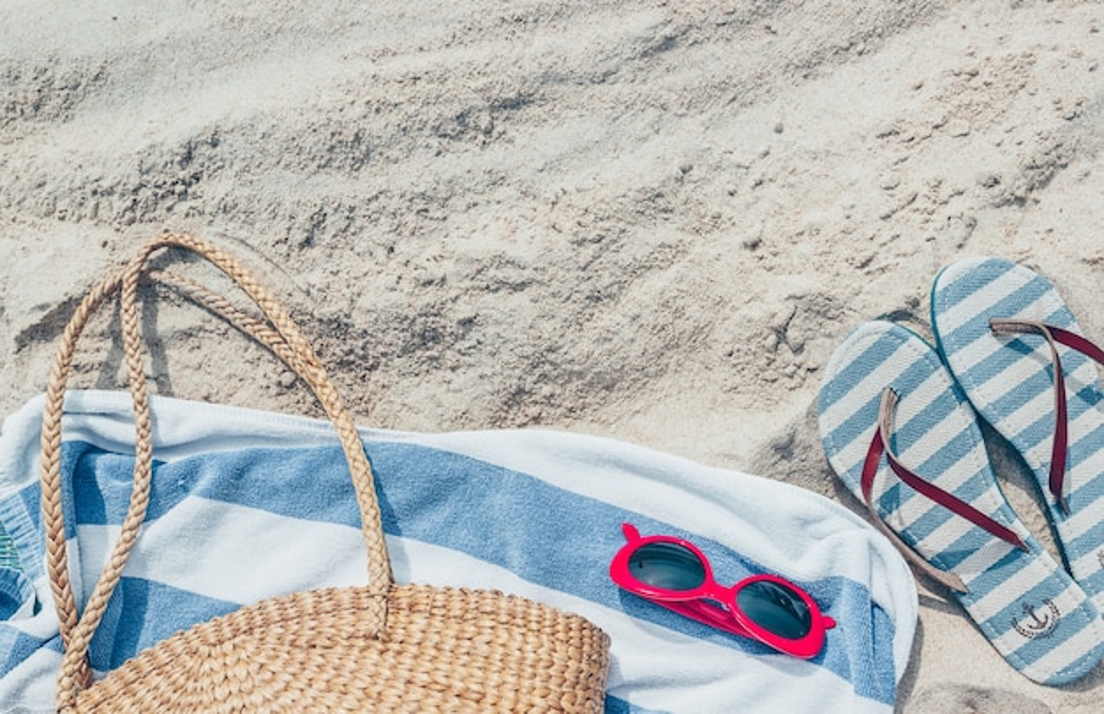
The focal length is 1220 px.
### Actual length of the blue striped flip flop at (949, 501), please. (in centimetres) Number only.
27.0

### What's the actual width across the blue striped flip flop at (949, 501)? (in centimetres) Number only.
8.1

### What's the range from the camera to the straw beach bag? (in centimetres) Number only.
70.4

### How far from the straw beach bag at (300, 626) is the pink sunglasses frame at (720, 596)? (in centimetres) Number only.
26.0

